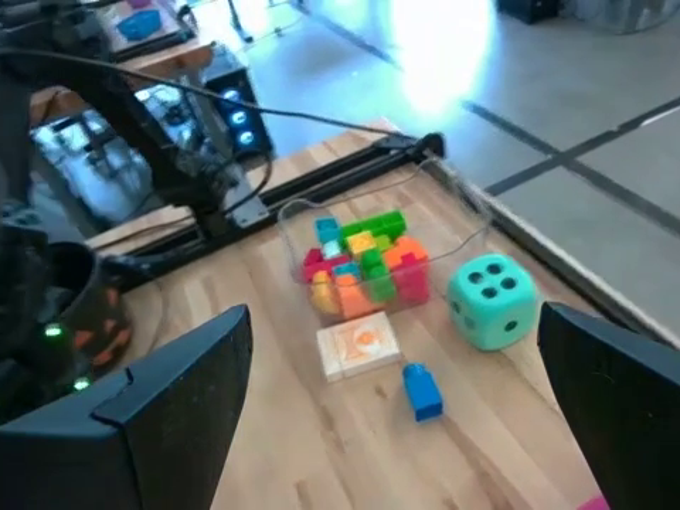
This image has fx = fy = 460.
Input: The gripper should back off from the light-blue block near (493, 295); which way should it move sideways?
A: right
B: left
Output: B
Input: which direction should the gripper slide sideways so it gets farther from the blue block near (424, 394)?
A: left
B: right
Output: A
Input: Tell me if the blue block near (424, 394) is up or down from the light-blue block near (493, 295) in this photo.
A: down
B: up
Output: A
